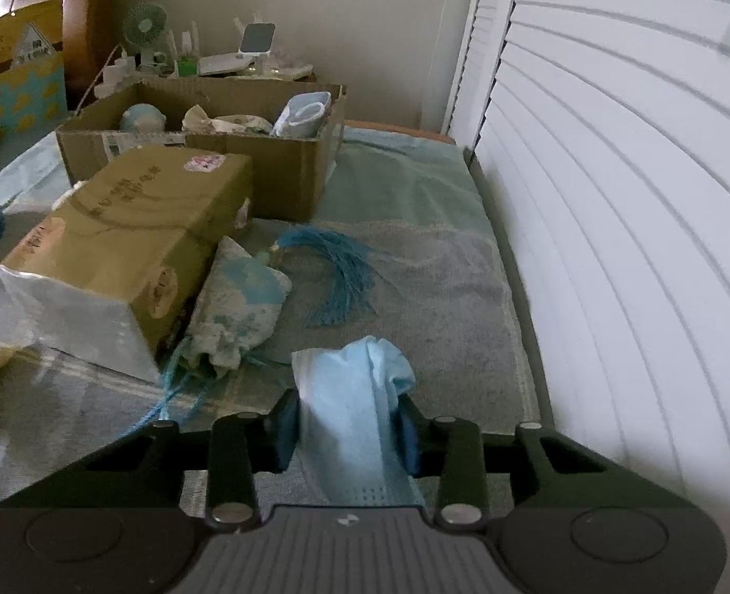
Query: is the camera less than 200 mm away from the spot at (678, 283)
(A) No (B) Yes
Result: B
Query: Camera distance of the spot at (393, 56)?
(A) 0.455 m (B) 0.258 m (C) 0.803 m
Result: C
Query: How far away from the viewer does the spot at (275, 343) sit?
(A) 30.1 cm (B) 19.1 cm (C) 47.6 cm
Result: B
